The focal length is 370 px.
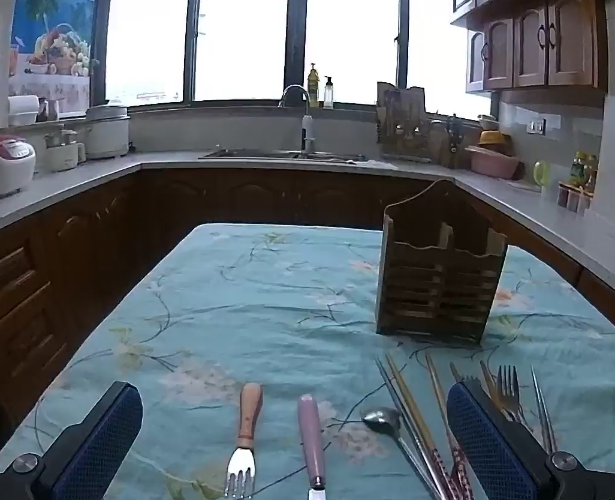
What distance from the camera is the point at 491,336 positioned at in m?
0.440

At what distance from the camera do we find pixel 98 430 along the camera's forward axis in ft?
0.242

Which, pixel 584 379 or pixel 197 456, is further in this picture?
pixel 584 379

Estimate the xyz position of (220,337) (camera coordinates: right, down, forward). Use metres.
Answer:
(-0.101, 0.101, 0.411)

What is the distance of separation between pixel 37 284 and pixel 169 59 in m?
1.774

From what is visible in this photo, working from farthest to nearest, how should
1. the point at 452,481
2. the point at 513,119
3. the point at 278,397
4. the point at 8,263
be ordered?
the point at 513,119, the point at 8,263, the point at 278,397, the point at 452,481

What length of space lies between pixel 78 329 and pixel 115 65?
6.125 feet

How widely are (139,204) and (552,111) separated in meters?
2.115

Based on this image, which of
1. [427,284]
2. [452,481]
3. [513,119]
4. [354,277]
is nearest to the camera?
[452,481]

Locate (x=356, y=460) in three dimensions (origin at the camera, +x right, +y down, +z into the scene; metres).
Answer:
(0.040, 0.167, 0.260)

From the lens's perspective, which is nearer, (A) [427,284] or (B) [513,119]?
(A) [427,284]

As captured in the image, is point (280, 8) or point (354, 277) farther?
point (280, 8)

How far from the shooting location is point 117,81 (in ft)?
6.879

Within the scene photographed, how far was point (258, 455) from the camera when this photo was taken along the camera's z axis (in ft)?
0.850

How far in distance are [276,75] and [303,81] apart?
17.2 centimetres

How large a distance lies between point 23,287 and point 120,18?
206.5cm

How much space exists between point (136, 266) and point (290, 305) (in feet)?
4.523

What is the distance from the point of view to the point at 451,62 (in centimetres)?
205.4

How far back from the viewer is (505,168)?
1784 millimetres

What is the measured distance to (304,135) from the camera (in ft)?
6.316

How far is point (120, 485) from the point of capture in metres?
0.209

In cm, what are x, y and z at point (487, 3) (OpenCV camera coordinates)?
(86.9, -120.0, 133.5)

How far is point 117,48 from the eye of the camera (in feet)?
6.602
